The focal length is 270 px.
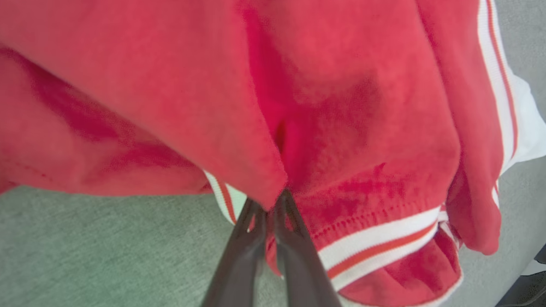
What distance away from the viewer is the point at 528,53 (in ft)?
0.867

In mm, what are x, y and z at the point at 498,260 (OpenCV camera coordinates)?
(200, 95, 231)

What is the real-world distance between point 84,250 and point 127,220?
19 mm

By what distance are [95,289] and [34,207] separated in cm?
4.0

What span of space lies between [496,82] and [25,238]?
8.56 inches

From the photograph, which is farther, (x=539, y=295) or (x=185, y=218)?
(x=539, y=295)

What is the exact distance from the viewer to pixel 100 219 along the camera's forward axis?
10.7 cm

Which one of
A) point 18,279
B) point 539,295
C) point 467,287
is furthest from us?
point 539,295

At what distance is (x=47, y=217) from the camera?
10.0 cm

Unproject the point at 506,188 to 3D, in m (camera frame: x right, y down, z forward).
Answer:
(0.210, 0.032, 0.235)

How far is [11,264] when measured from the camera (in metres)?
0.095

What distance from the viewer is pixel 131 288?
110 mm

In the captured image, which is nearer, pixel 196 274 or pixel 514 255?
pixel 196 274

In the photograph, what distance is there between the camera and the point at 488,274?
0.737 feet

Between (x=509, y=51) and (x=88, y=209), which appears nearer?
(x=88, y=209)

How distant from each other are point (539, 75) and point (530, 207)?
0.141m

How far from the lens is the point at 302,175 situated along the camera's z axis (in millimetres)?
104

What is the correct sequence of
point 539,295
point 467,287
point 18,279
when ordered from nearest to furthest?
point 18,279 → point 467,287 → point 539,295

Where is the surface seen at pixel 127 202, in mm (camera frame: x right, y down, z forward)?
(-60, 20, 110)

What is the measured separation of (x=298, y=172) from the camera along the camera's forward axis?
104 mm

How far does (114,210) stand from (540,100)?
15.40 inches

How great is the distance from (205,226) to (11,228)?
2.81 inches

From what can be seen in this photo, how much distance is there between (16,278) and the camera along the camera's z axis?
95 mm
